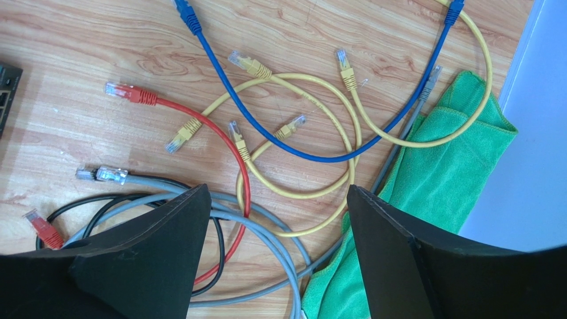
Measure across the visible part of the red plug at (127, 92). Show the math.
True span ≈ 4.8 cm
Endpoints: (105, 88), (157, 99)
Span in the image = √((157 - 105)² + (99 - 88)²) = 53 px
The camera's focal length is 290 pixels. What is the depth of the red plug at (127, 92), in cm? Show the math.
Depth = focal length · true span / span in the image = 290 · 4.8 / 53 = 26.3 cm
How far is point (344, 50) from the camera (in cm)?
30.8
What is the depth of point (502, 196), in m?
0.366
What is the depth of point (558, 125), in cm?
32.9
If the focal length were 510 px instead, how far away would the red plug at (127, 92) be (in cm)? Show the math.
Depth = focal length · true span / span in the image = 510 · 4.8 / 53 = 46.2 cm
